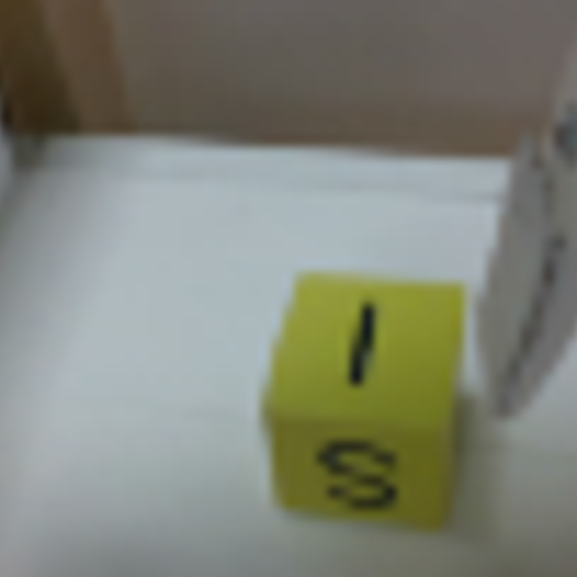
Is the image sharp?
No, the image is blurry and low in resolution.
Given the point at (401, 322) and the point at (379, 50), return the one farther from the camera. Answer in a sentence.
The point at (379, 50) is the more distant one.
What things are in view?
Yellow cube, white surface, grey gripper finger
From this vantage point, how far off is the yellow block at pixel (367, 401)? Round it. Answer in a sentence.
It's about 8 in away.
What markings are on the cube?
It has a black straight line on top and a black S-like shape on the front.
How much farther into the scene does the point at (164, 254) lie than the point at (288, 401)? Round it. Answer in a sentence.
That's about 3 in.
